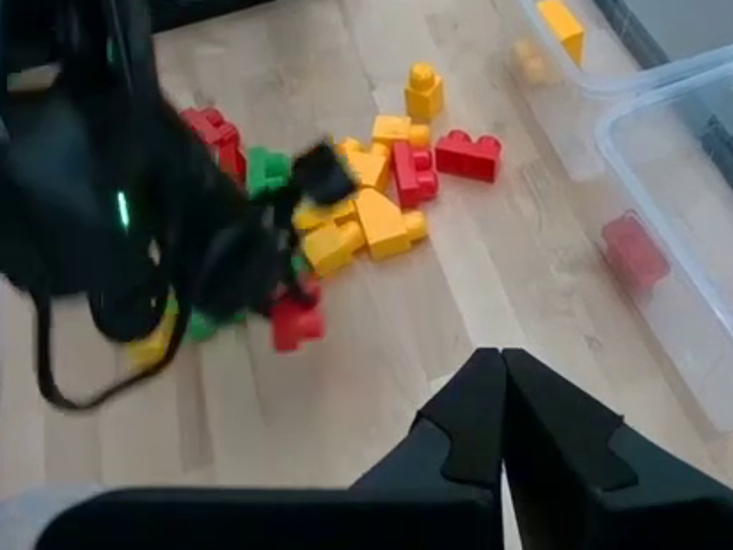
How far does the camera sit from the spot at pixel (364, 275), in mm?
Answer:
553 millimetres
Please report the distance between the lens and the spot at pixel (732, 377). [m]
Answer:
0.369 metres
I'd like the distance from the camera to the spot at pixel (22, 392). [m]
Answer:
0.560 metres
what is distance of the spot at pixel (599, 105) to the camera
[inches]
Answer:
16.7 inches
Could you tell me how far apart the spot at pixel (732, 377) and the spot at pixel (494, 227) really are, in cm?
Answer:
25.5 centimetres
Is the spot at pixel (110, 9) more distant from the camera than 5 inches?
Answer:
yep
